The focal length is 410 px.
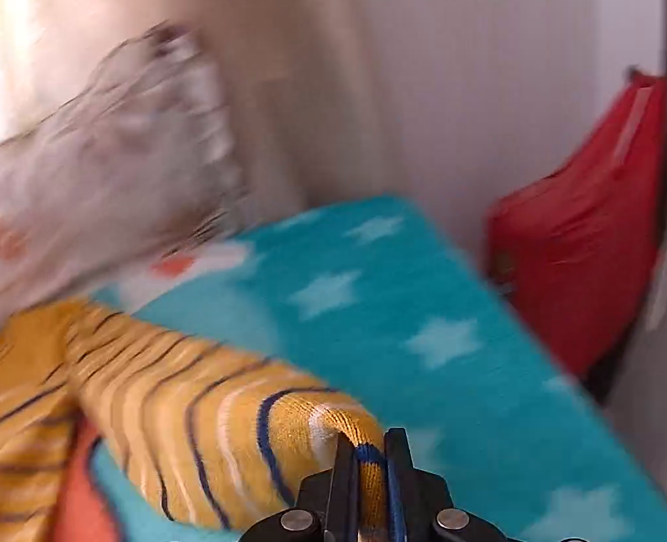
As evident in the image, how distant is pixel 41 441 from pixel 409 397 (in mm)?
294

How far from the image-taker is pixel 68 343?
12.55 inches

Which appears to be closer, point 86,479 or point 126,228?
point 86,479

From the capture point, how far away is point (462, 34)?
42.3 centimetres

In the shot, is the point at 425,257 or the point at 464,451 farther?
the point at 425,257

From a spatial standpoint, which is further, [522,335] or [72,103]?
[72,103]

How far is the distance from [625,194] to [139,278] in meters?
0.578

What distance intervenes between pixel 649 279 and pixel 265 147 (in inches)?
20.02

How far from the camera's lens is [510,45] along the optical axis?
0.443 meters

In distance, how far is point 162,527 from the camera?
0.646 feet

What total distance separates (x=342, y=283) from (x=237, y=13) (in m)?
0.292

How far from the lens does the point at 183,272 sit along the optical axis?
414 millimetres

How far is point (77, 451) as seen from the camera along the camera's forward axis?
0.251 m

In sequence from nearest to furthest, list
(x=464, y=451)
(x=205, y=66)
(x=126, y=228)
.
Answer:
(x=464, y=451) < (x=205, y=66) < (x=126, y=228)

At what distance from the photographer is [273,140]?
42.8cm

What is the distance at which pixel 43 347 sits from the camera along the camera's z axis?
13.03 inches

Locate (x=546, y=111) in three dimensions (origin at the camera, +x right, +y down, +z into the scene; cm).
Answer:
(30.6, -25.0, 51.0)

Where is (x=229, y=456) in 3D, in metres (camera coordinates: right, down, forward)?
(-0.042, 0.071, 0.143)

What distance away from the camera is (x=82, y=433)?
26.4 centimetres

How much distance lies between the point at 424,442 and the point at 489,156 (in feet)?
1.428

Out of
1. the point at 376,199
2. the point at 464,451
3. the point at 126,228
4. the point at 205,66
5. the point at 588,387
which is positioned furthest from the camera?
the point at 588,387

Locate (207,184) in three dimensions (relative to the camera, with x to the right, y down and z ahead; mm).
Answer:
(-137, -96, 419)

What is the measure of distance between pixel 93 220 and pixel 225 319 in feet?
0.638
